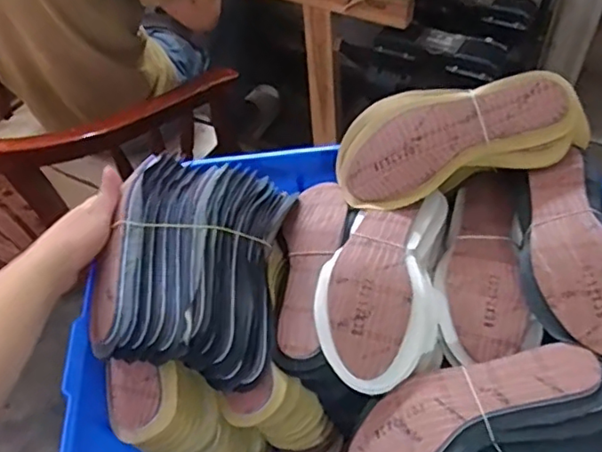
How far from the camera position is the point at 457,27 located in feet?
4.192

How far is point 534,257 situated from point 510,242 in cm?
5.9

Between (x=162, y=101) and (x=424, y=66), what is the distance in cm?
51.8

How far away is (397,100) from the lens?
625 millimetres

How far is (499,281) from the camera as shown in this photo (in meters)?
0.568

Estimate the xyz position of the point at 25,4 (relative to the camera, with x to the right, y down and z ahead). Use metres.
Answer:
(-0.527, -0.422, 1.103)

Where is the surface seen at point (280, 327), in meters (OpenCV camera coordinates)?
(-0.021, 0.103, 0.582)

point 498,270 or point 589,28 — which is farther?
point 589,28

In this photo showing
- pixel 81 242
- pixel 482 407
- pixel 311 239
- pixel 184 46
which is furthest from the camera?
pixel 184 46

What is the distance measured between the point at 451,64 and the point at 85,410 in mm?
923

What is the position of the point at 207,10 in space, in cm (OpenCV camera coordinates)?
(-17.2, -39.8, 106.6)

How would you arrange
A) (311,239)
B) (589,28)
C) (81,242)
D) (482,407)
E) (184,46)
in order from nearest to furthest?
(482,407)
(81,242)
(311,239)
(184,46)
(589,28)

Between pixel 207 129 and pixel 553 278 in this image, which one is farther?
pixel 207 129

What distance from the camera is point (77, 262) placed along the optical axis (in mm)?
540

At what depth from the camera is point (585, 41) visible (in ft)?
4.878

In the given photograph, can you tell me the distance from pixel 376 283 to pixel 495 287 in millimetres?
122

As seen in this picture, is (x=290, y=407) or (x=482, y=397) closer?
(x=482, y=397)

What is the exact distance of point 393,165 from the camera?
60.2 centimetres

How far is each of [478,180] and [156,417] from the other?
1.416 ft

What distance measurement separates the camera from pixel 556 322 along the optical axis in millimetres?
527

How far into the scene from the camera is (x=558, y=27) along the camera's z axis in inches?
57.59

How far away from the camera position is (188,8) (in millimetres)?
1039

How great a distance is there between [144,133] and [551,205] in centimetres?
71.4
